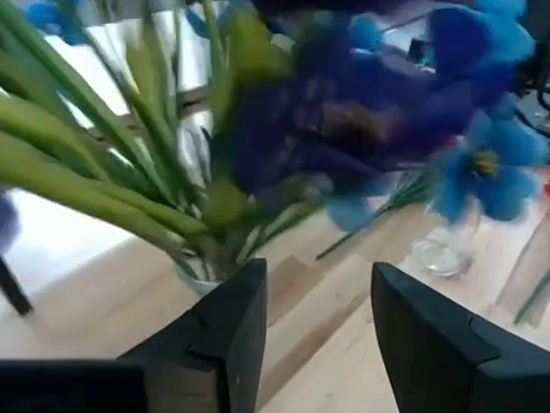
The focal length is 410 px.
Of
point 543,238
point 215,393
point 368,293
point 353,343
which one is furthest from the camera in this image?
point 543,238

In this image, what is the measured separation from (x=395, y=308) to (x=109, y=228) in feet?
1.34

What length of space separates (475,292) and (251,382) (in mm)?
375

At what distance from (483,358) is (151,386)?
0.159 feet

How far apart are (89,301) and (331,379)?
0.23 m

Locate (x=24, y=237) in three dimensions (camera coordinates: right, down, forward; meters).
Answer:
(-0.260, 0.033, 0.425)

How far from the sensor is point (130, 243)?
0.42 meters

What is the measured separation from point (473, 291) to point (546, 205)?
0.20 metres

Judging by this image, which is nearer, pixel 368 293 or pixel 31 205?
pixel 368 293

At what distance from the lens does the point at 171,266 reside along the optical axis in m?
0.40

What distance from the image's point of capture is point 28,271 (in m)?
0.39

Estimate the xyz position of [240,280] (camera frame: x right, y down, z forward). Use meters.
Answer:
(-0.008, 0.017, 0.091)

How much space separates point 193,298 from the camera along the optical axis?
0.38 m

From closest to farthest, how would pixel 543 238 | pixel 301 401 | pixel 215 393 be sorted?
pixel 215 393
pixel 301 401
pixel 543 238

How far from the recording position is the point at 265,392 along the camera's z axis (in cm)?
31.2

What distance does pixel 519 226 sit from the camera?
1.538 feet

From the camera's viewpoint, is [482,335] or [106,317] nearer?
[482,335]

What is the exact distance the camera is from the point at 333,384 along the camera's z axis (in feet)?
1.04

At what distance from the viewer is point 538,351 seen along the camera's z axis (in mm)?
61

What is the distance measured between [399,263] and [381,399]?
0.15m

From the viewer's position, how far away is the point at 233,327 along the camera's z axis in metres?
0.07

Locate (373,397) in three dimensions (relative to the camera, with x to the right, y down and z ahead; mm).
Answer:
(77, 150, 311)
